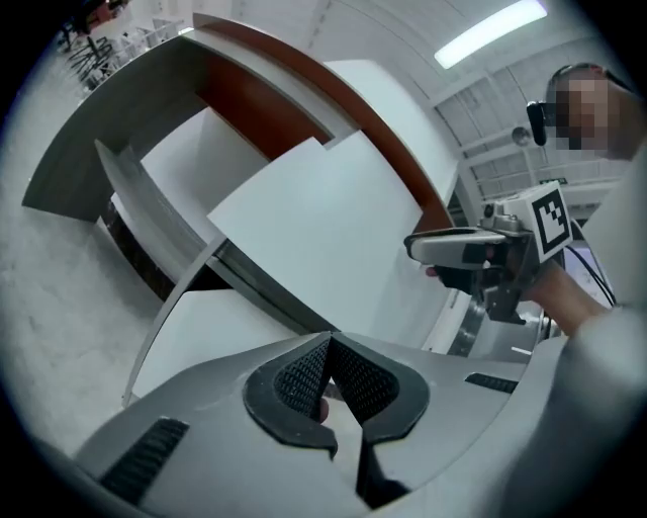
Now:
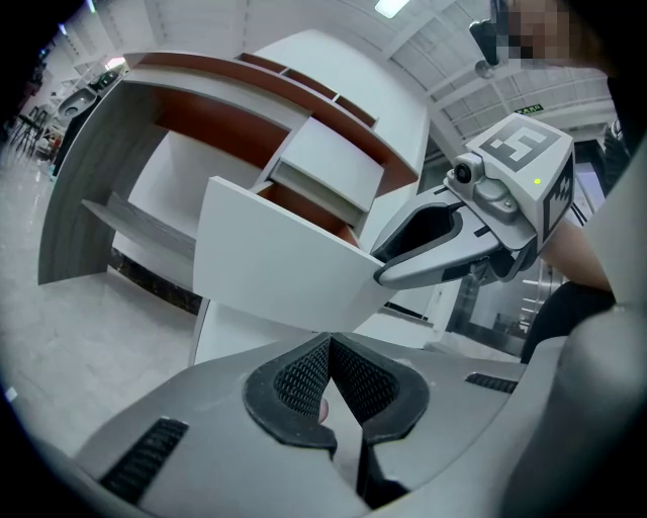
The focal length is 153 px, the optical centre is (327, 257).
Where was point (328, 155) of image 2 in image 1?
[368, 175]
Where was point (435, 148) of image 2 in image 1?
[455, 202]
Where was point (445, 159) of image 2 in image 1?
[462, 215]
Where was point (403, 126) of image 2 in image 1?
[433, 174]
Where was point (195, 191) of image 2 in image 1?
[210, 175]
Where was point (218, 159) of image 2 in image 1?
[245, 150]
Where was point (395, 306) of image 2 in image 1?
hidden
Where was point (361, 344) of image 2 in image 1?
on the gripper
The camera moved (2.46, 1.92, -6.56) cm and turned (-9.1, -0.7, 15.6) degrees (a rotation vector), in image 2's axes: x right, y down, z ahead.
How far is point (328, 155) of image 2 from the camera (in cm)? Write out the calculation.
Same point in image 1: (368, 175)
Lens distortion: too large to triangulate
Depth by eye ≈ 26.3 cm
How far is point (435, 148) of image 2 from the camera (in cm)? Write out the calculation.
Same point in image 1: (455, 202)
Lens distortion: too large to triangulate
Depth by eye ≈ 157.8 cm
